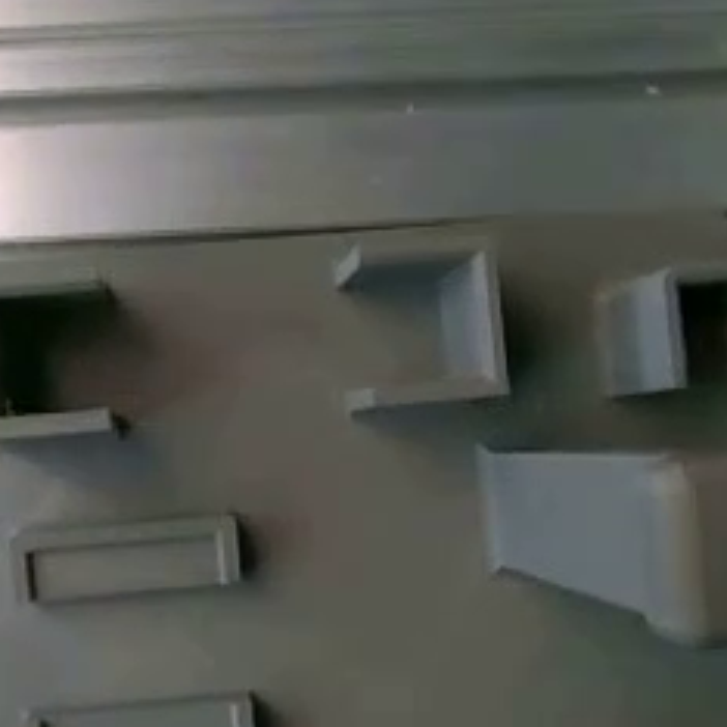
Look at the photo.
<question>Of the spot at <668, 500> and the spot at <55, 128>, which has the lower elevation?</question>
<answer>It's the spot at <55, 128>.</answer>
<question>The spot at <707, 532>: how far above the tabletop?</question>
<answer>Its height is 0.146 m.</answer>
